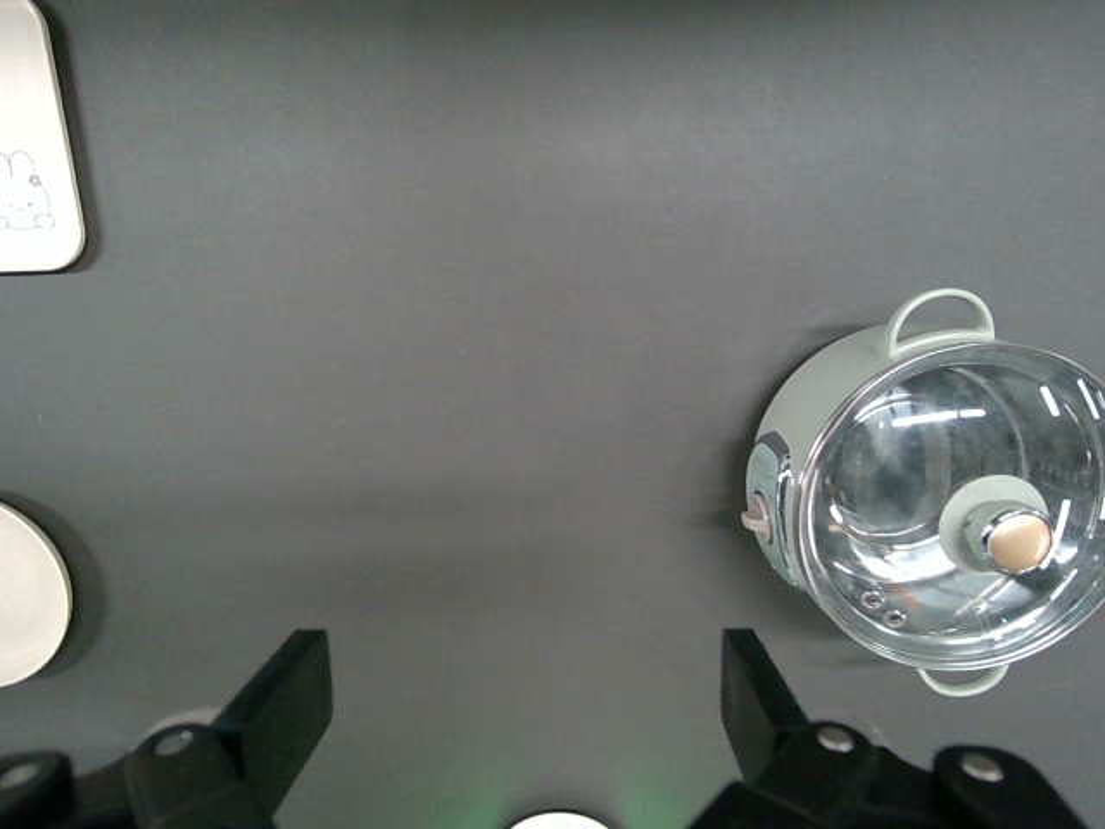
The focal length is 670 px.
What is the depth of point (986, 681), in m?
0.515
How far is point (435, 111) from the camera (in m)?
0.544
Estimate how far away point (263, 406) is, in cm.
59.6
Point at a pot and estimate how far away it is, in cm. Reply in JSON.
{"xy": [926, 474], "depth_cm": 54.3}
